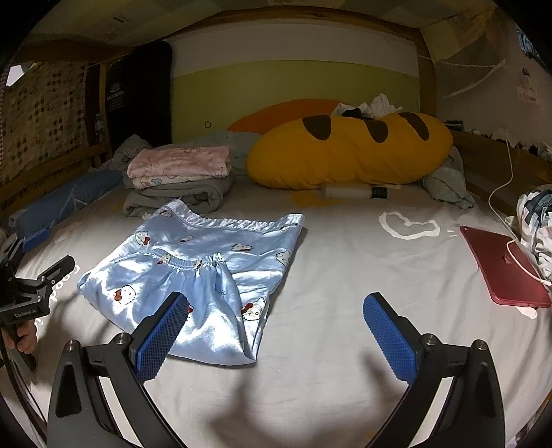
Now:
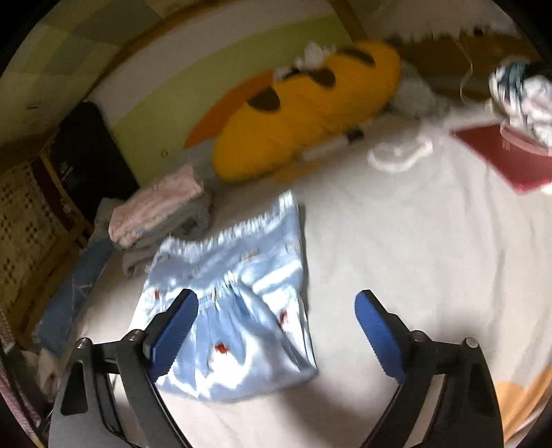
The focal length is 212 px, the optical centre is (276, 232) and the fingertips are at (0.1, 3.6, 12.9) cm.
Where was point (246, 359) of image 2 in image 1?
[203, 325]
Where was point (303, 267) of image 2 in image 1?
[282, 277]
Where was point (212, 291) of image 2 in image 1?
[198, 261]
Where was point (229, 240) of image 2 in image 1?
[230, 227]
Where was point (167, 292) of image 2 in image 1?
[156, 244]
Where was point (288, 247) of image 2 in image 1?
[278, 257]
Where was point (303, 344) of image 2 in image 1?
[254, 336]
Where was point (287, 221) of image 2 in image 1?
[287, 235]
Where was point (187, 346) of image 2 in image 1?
[155, 294]
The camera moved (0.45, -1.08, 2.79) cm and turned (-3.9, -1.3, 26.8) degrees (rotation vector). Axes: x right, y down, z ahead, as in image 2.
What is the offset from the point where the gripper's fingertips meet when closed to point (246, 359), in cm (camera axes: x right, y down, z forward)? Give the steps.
Same point in image 1: (203, 325)
Lens distortion: too large to triangulate
Estimated depth: about 14.5 cm
Right of the camera: about -2.3 cm
Down from the camera: about 10.1 cm
Offset = (right, down, depth) - fingertips = (-2.3, 10.1, 14.5) - (0.1, 3.6, 12.9) = (-2.4, 6.5, 1.6) cm
Between the fingers? no
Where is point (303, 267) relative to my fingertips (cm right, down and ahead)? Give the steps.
Same point in image 1: (282, 277)
Lens distortion: small
With the camera's turn undone = (282, 277) rotated by (3.9, 1.3, -26.8) degrees = (303, 254)
Parallax in y = 254 - 267 = -13 px
Pixels from centre = 254 - 232 = 22 px
Depth = (focal length * move down - pixels from centre * move ahead) / parallax = (212 * (-1.08) - 22 * 2.79) / (-13) = (-228.96 - 61.38) / (-13) = -290.34 / (-13) = 22.3 cm
Right of the camera = (x - centre x) * depth / focal length = (303 - 276) * 22.3 / 212 = 2.8 cm
Down from the camera = (y - centre y) * depth / focal length = (267 - 232) * 22.3 / 212 = 3.7 cm
Offset = (right, down, depth) - fingertips = (2.8, 3.7, 22.3) - (0.1, 3.6, 12.9) = (2.7, 0.1, 9.4) cm
Between the fingers? no
